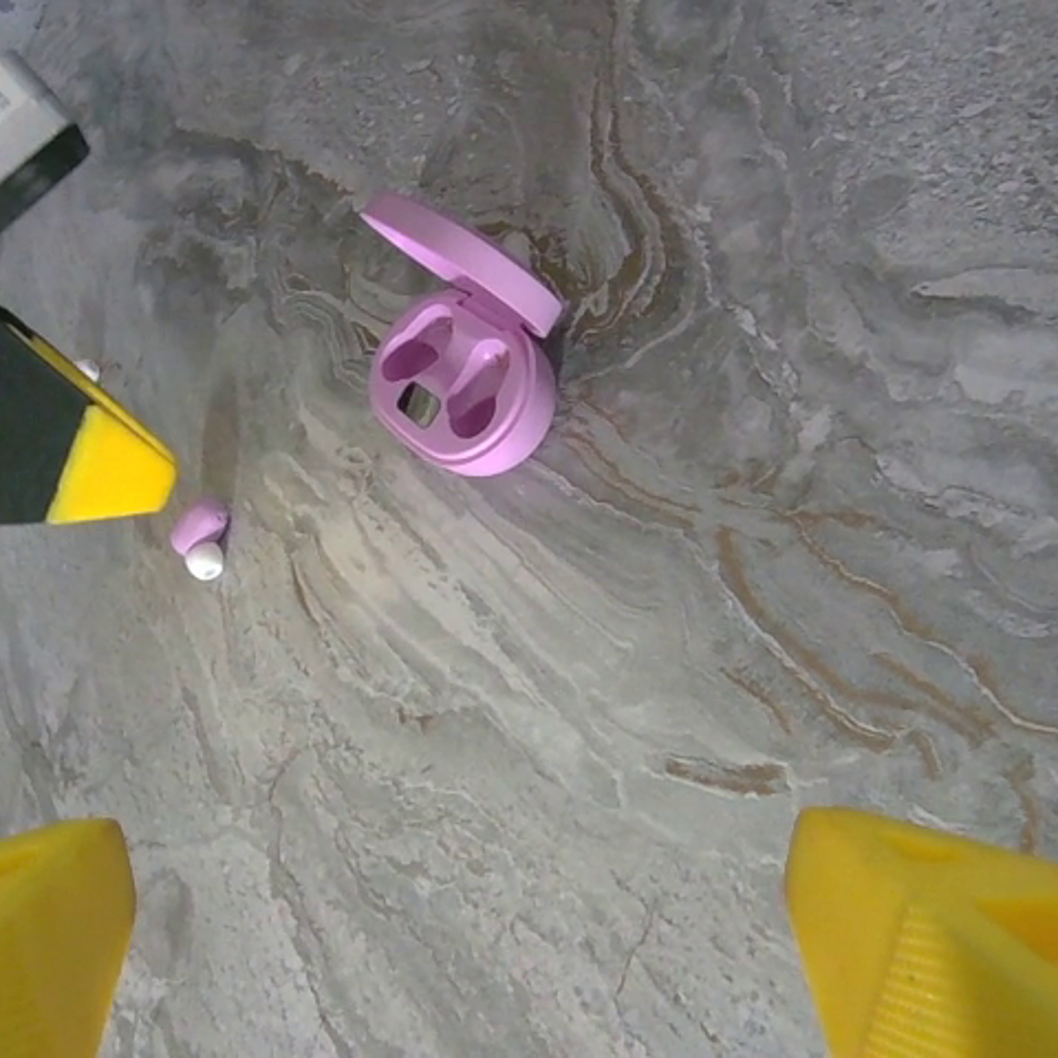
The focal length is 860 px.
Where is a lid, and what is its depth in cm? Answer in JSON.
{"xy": [463, 258], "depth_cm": 18.0}
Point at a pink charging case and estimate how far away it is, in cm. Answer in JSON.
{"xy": [459, 375], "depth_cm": 21.7}
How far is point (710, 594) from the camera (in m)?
0.179
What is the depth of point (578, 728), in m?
0.189
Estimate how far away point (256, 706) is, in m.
0.257
